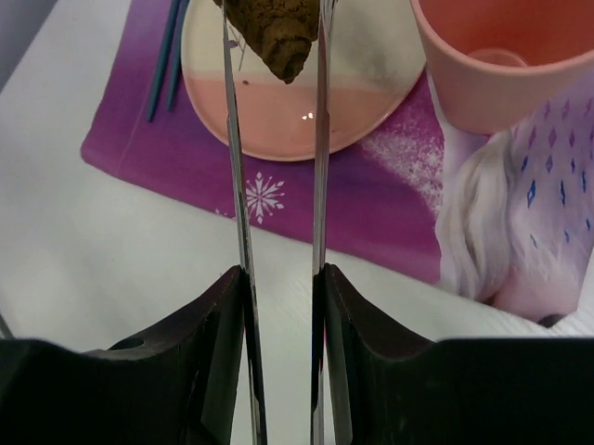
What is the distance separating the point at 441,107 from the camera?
25.2cm

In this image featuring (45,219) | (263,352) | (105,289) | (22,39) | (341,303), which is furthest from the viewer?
(22,39)

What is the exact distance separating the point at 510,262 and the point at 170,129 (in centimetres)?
28.8

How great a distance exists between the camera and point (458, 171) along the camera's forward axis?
0.24 metres

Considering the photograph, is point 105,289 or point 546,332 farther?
point 105,289

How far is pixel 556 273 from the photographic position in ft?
0.69

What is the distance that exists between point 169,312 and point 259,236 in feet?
0.37

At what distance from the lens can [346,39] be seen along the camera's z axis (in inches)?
10.60

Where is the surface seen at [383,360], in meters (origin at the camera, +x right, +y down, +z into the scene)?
(0.011, 0.018, 0.048)

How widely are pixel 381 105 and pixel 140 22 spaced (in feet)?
0.83

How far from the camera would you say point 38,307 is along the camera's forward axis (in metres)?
0.39

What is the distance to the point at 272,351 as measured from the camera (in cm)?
29.2

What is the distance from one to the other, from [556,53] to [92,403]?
0.26 m

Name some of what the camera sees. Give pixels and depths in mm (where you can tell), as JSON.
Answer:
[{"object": "plate", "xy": [306, 120], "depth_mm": 278}, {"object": "tong blades", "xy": [237, 185]}, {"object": "bread", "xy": [275, 28], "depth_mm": 168}]

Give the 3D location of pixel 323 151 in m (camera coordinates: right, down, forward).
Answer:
(0.018, -0.054, 0.268)

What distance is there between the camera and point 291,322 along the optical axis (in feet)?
0.94

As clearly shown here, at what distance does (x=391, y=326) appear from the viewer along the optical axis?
0.09 metres

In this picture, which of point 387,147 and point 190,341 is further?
point 387,147
